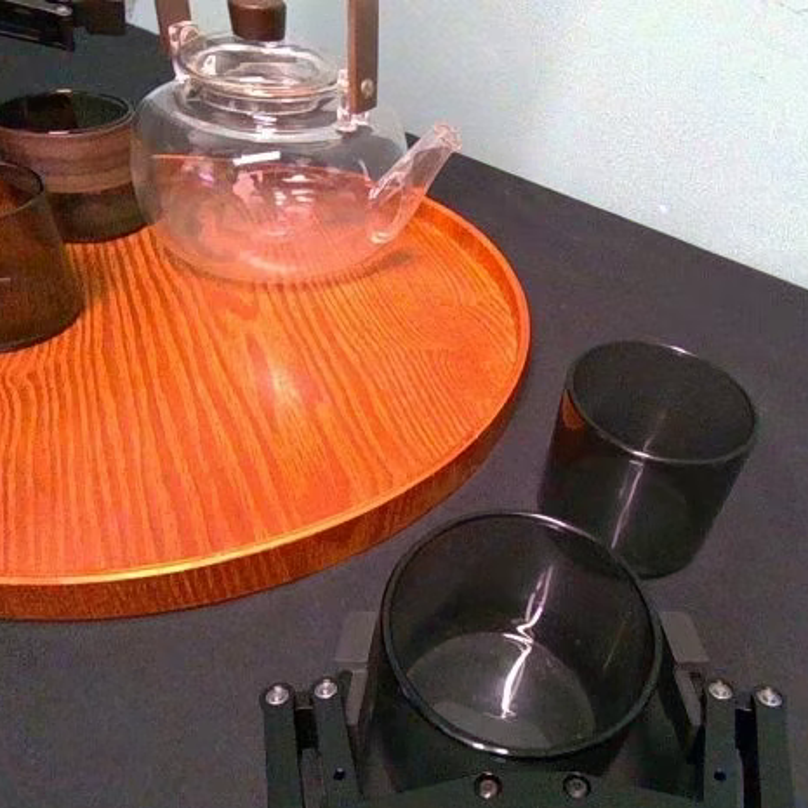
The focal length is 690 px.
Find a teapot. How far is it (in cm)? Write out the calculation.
Pixel: (275, 174)
Opposite edges: (132, 141), (457, 141)
Span in pixels = 457 − 132 = 325 px
Actual span ≈ 16.3 cm
Depth = focal length × actual span ÷ span in pixels = 690 × 16.3 ÷ 325 = 34.6 cm
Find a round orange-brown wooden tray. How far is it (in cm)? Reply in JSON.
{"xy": [218, 438], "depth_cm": 26.9}
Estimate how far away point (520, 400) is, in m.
0.314
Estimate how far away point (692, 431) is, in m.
0.264
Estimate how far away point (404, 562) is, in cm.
17.7
